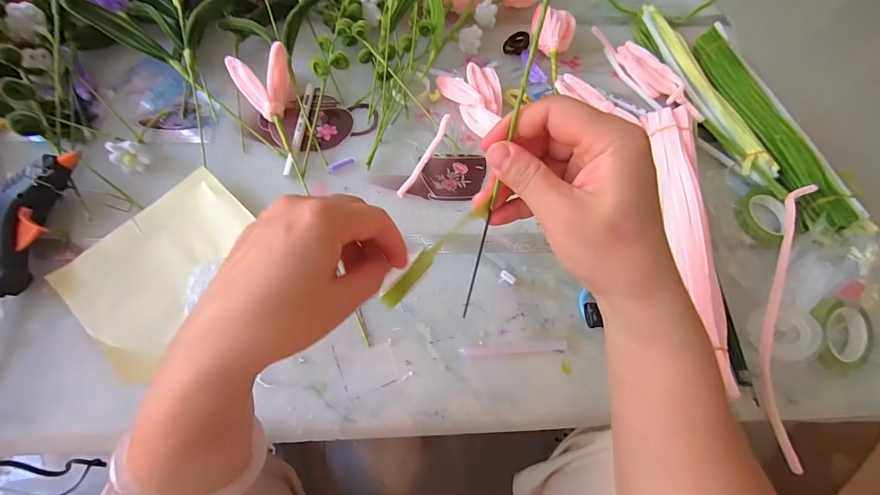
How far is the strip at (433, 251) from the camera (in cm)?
24.9
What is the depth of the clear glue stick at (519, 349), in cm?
34.0
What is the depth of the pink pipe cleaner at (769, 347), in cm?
35.0
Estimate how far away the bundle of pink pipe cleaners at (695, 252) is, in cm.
35.9
